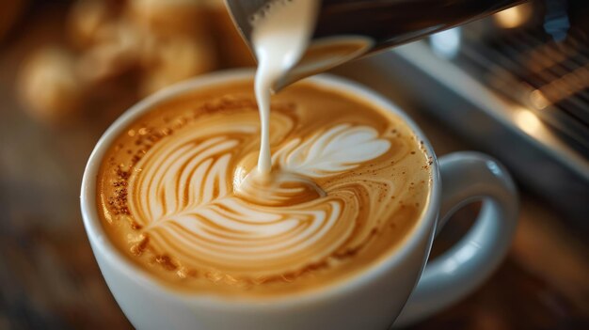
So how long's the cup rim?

Approximately 9.4 centimeters

